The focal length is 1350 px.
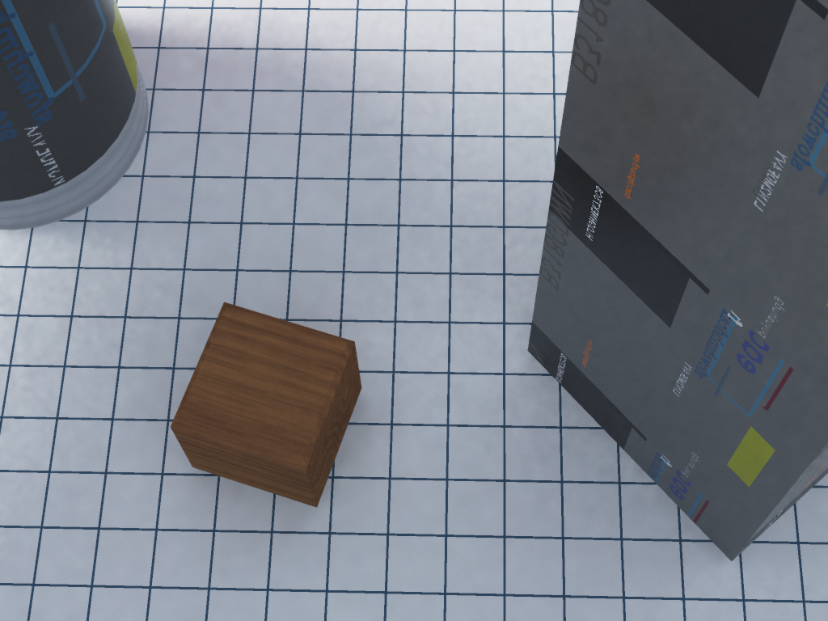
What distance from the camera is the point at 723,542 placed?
1.003 ft

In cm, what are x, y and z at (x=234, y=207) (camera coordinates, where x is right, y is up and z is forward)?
(-4.7, 2.7, 35.1)

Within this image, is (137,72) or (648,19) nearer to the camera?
(648,19)

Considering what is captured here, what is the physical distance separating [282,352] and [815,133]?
0.492 feet

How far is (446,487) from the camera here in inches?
12.55

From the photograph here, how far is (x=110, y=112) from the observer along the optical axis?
0.33 m

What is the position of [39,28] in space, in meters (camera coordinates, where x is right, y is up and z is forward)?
(-0.081, 0.061, 0.290)

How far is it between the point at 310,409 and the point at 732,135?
0.13 metres

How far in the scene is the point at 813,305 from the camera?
0.679ft

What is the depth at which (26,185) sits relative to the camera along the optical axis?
331 millimetres

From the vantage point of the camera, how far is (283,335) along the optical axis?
0.30 meters

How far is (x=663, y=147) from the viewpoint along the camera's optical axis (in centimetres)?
21.4

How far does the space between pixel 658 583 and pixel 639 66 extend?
0.15 m

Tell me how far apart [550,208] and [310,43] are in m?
0.13

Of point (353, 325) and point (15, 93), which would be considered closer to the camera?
point (15, 93)

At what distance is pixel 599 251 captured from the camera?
0.26 meters

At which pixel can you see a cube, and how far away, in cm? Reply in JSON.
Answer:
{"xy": [268, 403], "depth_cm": 29.5}

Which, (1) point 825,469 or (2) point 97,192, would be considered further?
(2) point 97,192
